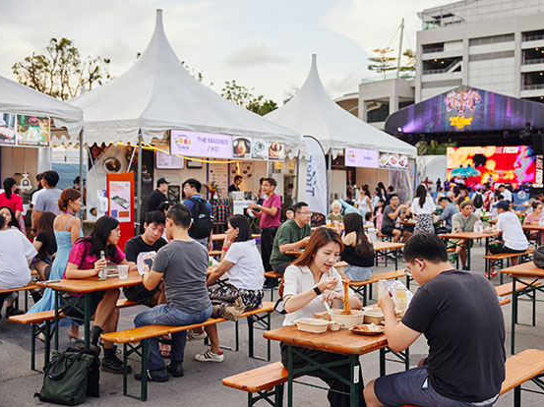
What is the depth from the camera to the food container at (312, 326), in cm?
363.5
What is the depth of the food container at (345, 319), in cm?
373.8
